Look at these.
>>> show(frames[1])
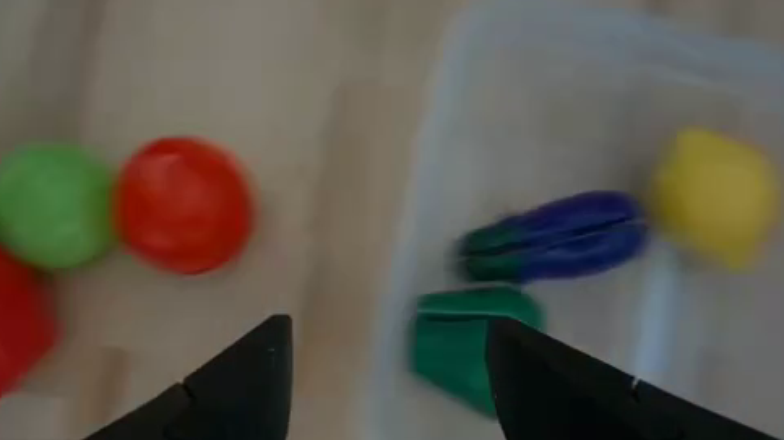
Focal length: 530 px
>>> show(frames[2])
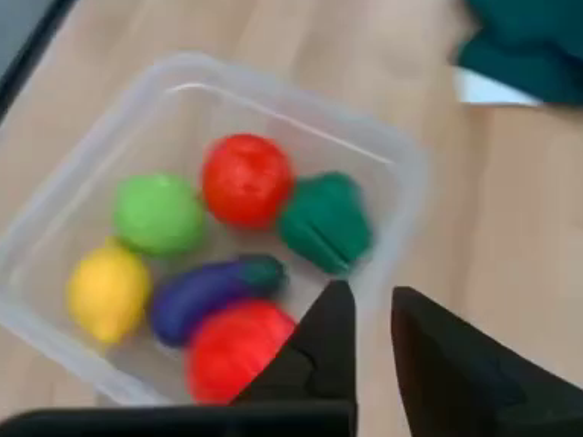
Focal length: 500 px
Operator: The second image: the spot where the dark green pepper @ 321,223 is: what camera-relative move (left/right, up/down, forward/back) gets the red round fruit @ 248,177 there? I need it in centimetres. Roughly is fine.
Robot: 4 cm right, 2 cm down, 1 cm back
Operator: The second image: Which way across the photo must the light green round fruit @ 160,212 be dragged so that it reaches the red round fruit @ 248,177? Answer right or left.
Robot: right
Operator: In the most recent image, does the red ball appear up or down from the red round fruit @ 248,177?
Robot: down
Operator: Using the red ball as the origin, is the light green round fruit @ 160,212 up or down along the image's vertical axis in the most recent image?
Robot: up
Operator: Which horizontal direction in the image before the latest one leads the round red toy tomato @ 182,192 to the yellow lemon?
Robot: right
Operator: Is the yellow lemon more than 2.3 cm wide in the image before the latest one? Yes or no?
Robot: yes
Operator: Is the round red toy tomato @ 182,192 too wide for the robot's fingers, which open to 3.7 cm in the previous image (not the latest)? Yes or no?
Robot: yes
